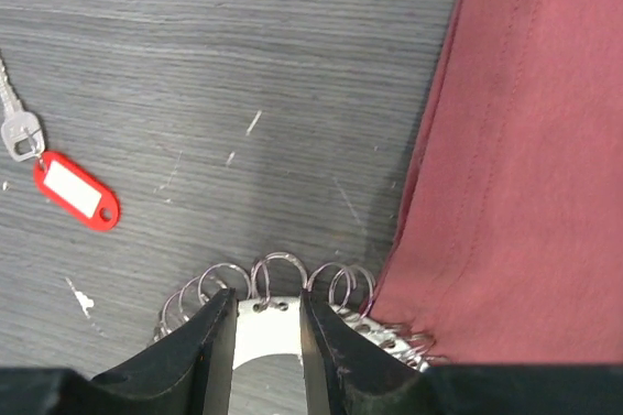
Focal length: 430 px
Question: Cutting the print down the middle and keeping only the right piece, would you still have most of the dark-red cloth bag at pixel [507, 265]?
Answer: yes

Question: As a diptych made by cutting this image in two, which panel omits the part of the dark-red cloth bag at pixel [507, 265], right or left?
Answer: left

